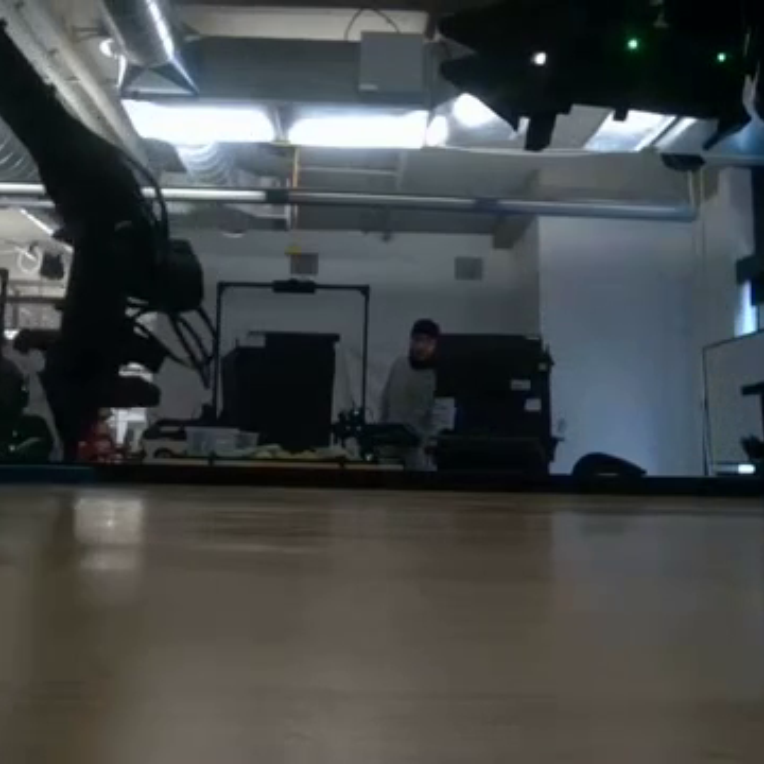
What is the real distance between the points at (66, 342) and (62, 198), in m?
0.134
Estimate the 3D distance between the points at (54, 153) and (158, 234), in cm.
11.1
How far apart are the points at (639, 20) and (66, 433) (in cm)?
60.2
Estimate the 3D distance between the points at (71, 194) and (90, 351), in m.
0.144
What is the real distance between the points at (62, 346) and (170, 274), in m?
0.123
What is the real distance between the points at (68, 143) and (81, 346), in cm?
18.2
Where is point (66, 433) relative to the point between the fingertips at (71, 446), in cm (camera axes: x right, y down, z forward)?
0.3, -1.4, -1.9
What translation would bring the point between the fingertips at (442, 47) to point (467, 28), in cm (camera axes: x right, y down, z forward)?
1.3, 0.5, -3.8
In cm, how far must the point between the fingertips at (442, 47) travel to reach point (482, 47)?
4.9
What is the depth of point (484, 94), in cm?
54.5
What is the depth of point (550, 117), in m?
0.562
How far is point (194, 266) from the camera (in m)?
0.713
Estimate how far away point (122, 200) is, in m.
0.635
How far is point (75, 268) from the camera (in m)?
0.636
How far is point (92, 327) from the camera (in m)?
0.645
